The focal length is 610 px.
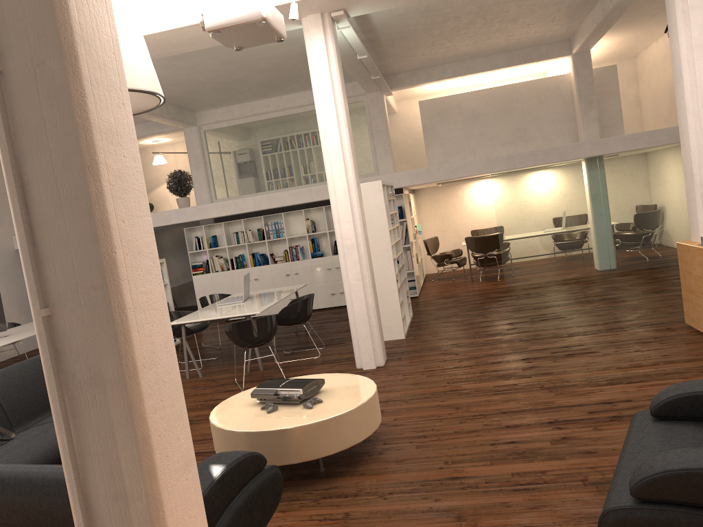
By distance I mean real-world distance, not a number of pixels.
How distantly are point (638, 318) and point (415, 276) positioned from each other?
19.5 ft

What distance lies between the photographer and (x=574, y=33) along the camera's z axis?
1321 centimetres

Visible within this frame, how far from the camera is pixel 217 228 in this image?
50.8 feet

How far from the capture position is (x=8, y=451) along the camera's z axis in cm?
555

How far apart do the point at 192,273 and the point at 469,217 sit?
328 inches

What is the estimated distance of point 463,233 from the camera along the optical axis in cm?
1851

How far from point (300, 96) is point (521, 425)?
11.1m

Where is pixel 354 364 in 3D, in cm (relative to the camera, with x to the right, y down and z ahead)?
(5, 152, 912)

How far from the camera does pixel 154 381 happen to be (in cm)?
251

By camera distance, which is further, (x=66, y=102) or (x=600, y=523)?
(x=600, y=523)

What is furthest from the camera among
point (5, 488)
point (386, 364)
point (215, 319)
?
point (215, 319)

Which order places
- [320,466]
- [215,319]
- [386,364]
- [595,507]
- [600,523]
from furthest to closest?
[215,319] → [386,364] → [320,466] → [595,507] → [600,523]

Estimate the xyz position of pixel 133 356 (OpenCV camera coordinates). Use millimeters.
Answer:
(-859, 367, 2399)

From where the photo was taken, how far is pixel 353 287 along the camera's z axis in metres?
8.63

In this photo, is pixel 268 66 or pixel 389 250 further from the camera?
pixel 268 66

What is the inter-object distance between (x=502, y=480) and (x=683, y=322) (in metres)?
5.23

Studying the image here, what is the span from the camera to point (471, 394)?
6929 millimetres

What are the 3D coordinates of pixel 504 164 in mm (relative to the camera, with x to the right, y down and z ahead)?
(3383, -2187, 13424)

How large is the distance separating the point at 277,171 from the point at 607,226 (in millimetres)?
7957

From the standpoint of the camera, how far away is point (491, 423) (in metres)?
5.98

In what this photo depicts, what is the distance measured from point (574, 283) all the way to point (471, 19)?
5929mm

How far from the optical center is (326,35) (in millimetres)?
8369

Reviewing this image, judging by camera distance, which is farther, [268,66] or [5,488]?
[268,66]
